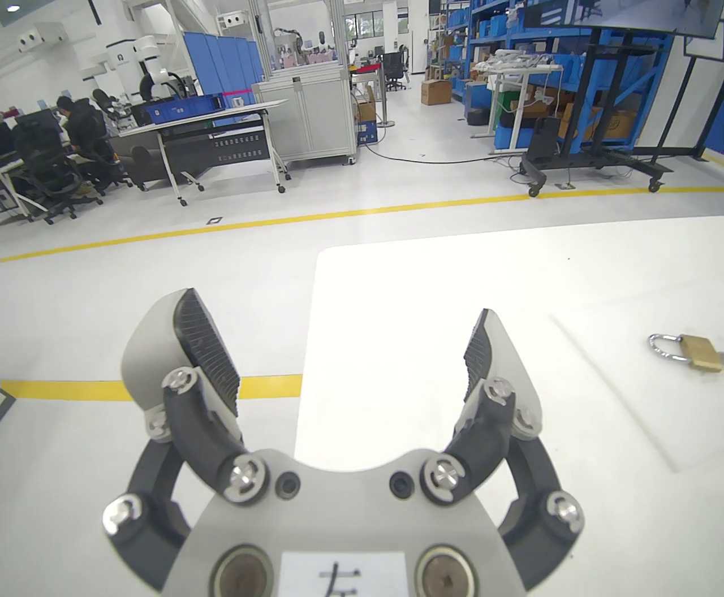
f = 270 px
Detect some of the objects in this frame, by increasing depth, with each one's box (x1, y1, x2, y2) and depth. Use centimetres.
white folding table: [295, 217, 724, 597]; 37.0 cm
black rolling TV stand: [520, 28, 673, 197]; 214.1 cm
cardboard box: [559, 103, 636, 141]; 222.9 cm
blue plastic bin: [146, 93, 225, 124]; 225.6 cm
cardboard box: [510, 97, 551, 118]; 256.2 cm
white folding table: [119, 99, 291, 206]; 259.9 cm
blue plastic bin: [494, 125, 534, 149]; 286.4 cm
blue plastic bin: [490, 15, 508, 37]; 339.9 cm
cardboard box: [355, 85, 376, 122]; 347.2 cm
blue plastic bin: [356, 120, 378, 146]; 364.9 cm
blue plastic bin: [479, 20, 490, 38]; 395.7 cm
cardboard box: [421, 80, 452, 105]; 515.2 cm
black office chair: [383, 52, 406, 90]; 561.1 cm

